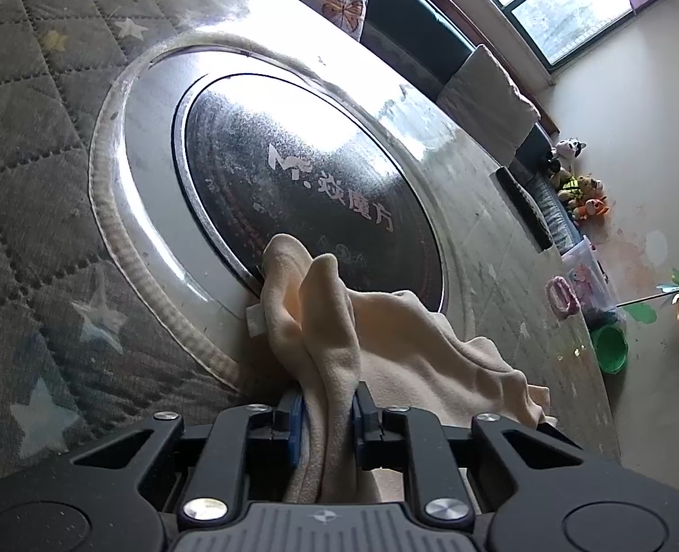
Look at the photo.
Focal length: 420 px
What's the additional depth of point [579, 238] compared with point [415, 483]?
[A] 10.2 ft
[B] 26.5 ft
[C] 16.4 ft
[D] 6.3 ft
D
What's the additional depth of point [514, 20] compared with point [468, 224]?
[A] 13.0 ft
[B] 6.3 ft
B
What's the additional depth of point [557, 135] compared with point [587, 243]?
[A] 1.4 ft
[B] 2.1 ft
B
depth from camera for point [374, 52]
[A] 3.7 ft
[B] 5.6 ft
B
